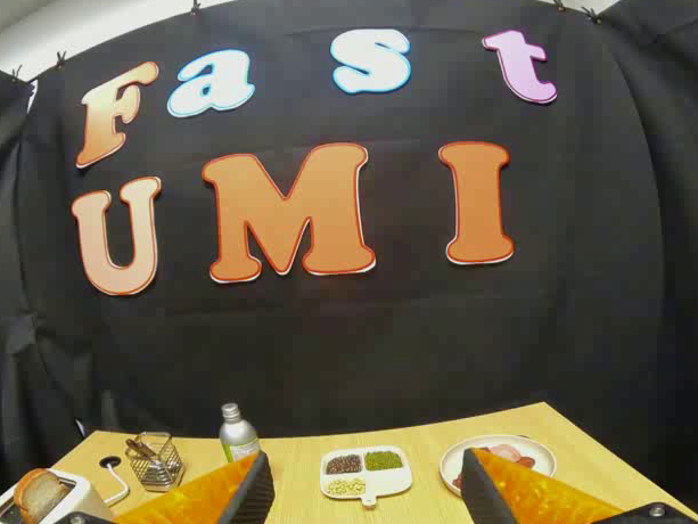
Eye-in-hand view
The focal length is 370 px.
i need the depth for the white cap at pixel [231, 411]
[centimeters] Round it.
Approximately 51 cm
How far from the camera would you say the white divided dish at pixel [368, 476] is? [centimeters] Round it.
Approximately 53 cm
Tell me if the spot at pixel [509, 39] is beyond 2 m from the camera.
No
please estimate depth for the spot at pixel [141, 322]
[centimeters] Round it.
Approximately 83 cm
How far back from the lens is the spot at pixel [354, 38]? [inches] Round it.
Approximately 31 in
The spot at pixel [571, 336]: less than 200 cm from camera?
Yes
